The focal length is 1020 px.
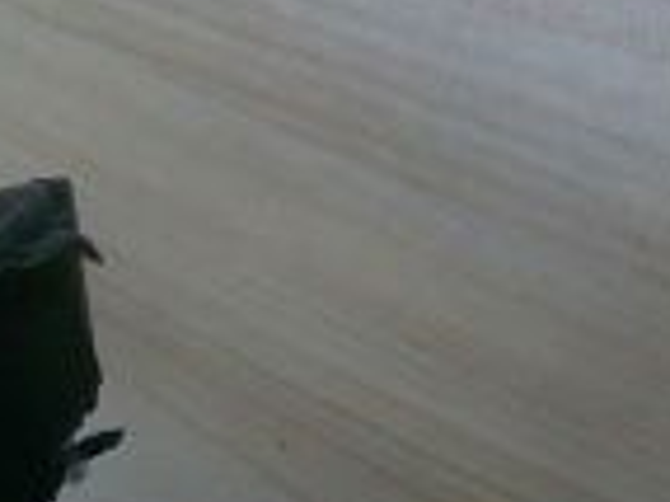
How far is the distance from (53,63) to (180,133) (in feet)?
0.064

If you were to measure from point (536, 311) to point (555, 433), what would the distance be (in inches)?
0.66

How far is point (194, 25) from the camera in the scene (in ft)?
0.461

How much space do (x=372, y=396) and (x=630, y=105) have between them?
53mm

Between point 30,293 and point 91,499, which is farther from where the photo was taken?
point 91,499

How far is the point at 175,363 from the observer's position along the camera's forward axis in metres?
0.143

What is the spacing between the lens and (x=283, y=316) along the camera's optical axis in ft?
0.462

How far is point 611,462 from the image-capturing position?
138 mm

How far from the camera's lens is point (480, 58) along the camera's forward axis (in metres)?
0.137

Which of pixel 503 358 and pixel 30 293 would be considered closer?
pixel 30 293

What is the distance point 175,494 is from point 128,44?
2.38 inches

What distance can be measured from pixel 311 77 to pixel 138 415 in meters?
0.051

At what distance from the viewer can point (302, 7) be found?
0.139 m

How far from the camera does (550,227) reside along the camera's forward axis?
13.7 cm

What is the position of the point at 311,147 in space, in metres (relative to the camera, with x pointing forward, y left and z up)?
(0.140, 0.003, 0.014)

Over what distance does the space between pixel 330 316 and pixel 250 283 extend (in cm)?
1.2

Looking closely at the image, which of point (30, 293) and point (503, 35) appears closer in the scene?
point (30, 293)

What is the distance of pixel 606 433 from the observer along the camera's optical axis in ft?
0.451

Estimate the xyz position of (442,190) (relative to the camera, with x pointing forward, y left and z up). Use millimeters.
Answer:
(138, -15, 8)

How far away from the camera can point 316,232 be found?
0.140m

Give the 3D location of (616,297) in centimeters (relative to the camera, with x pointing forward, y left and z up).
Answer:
(13.7, -3.9, -0.6)
